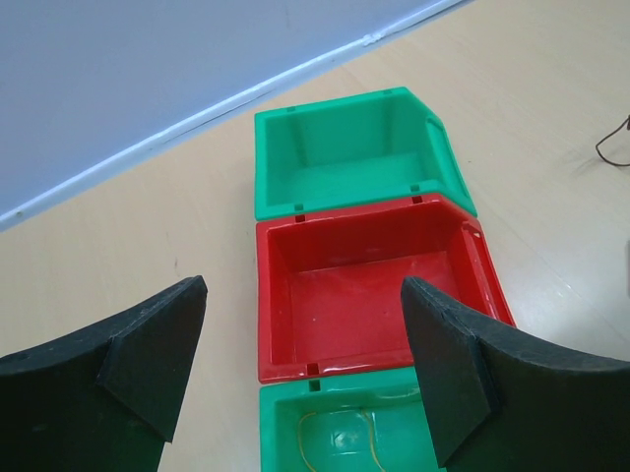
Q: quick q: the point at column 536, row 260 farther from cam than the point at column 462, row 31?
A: no
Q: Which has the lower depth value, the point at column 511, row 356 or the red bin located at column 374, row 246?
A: the point at column 511, row 356
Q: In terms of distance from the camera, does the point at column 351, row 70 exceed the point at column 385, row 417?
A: yes
